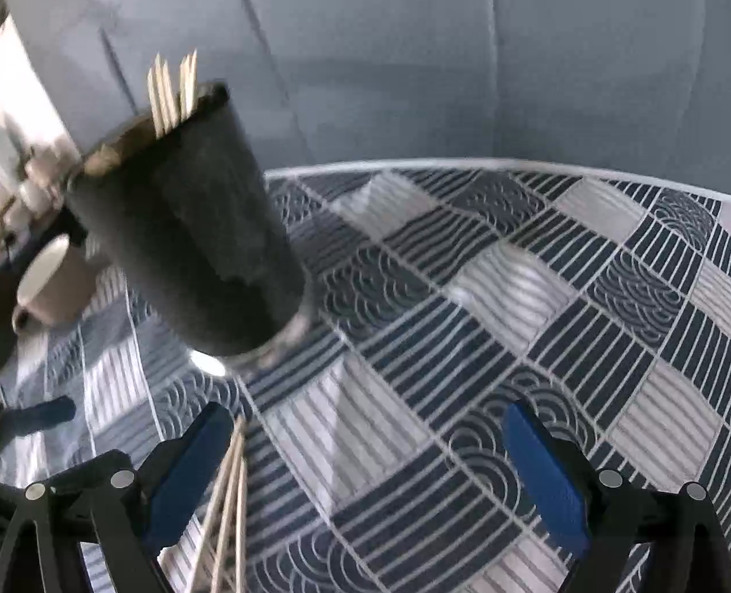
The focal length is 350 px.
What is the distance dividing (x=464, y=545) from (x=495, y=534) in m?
0.017

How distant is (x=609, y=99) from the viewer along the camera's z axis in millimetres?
231

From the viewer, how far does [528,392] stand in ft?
0.615

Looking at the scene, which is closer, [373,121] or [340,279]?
[340,279]

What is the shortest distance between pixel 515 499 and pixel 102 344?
0.369 metres

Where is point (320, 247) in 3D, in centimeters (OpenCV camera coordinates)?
(-3.8, -4.2, 29.9)

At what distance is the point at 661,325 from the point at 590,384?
8.5 centimetres

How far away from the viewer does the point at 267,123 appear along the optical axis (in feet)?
1.107

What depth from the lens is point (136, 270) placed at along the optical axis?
6.35 inches

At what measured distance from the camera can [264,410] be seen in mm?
212

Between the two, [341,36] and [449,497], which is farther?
[341,36]

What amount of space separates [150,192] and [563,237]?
28.6 centimetres

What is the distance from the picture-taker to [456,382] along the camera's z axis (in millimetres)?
202

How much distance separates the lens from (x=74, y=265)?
30.1 centimetres

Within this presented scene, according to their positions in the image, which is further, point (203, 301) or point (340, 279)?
point (340, 279)

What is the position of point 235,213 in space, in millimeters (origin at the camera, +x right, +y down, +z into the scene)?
(-66, -43, 168)

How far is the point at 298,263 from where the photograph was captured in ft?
0.799

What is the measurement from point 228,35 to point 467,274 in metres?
0.313

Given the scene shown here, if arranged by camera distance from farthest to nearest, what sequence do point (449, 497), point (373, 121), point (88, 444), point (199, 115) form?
point (373, 121)
point (88, 444)
point (449, 497)
point (199, 115)

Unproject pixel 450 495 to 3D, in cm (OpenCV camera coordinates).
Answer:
(4.5, 10.4, 16.0)

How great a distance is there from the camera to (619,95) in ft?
0.733

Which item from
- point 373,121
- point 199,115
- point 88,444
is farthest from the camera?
point 373,121

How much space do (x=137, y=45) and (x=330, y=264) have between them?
0.343 meters
